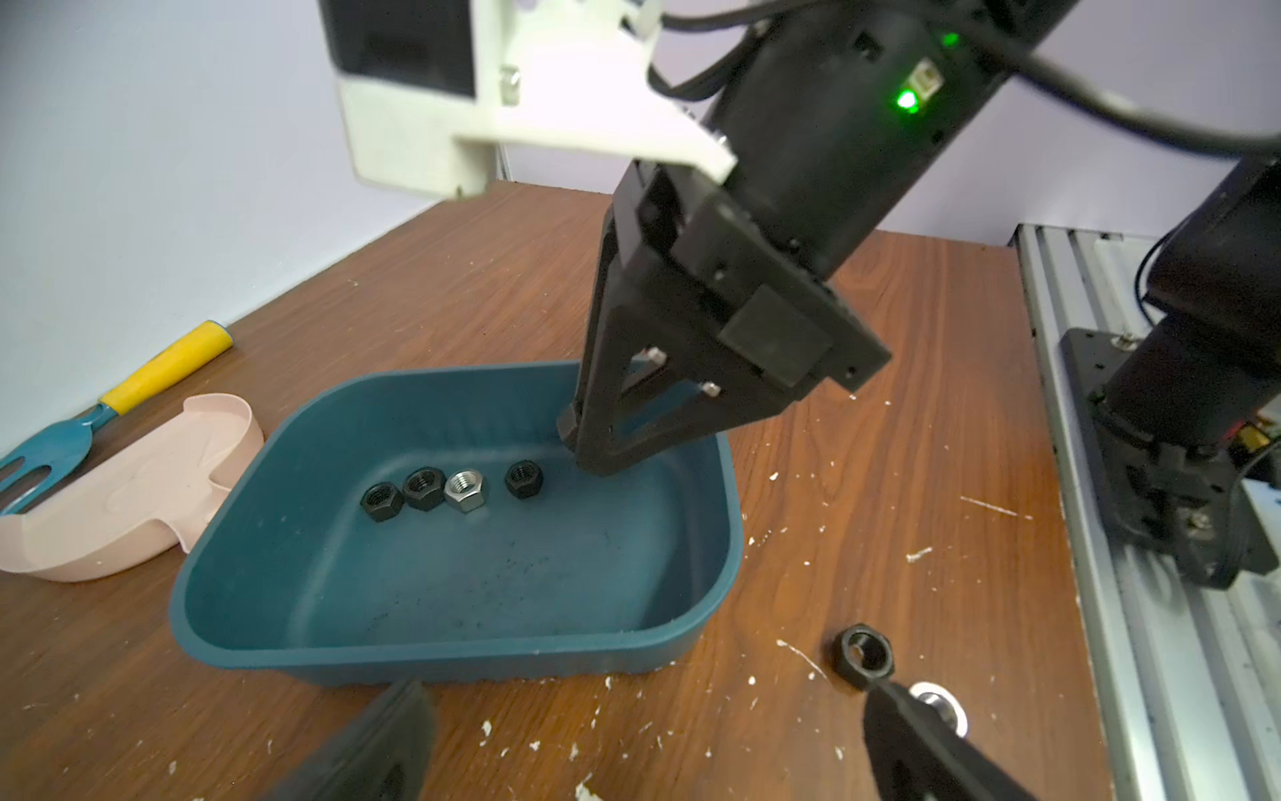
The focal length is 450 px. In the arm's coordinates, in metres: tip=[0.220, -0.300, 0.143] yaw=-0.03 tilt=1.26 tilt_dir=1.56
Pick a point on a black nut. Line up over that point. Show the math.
Black nut: at (865, 655)
Where the gripper would land: below the image
Error right in the image ≈ 0.098 m
Error up in the image ≈ 0.053 m
Image right, in the arm's axes = (cos(yaw), sin(yaw)) = (cos(-0.03), sin(-0.03)) = (1.000, -0.030)
Image up, in the arm's axes = (-sin(yaw), cos(yaw)) = (0.030, 1.000)
Move = error right × image right + error up × image up = 0.098 × (1.000, -0.030) + 0.053 × (0.030, 1.000) = (0.100, 0.050) m
Goal = tip + move = (0.220, -0.300) + (0.100, 0.050) = (0.320, -0.250) m
Distance to move = √(0.100² + 0.050²) = 0.112 m
Lined up before the move (within 0.02 m)? 0.112 ≥ 0.02, so no
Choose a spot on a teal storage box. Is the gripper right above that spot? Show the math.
Teal storage box: at (580, 579)
Where the gripper would land: below the image
Error right in the image ≈ -0.044 m
Error up in the image ≈ 0.094 m
Image right, in the arm's axes = (cos(yaw), sin(yaw)) = (cos(-0.03), sin(-0.03)) = (1.000, -0.030)
Image up, in the arm's axes = (-sin(yaw), cos(yaw)) = (0.030, 1.000)
Move = error right × image right + error up × image up = -0.044 × (1.000, -0.030) + 0.094 × (0.030, 1.000) = (-0.041, 0.095) m
Goal = tip + move = (0.220, -0.300) + (-0.041, 0.095) = (0.179, -0.205) m
Distance to move = √((-0.041)² + 0.095²) = 0.103 m
Lined up (within 0.02 m)? 0.103 ≥ 0.02, so no
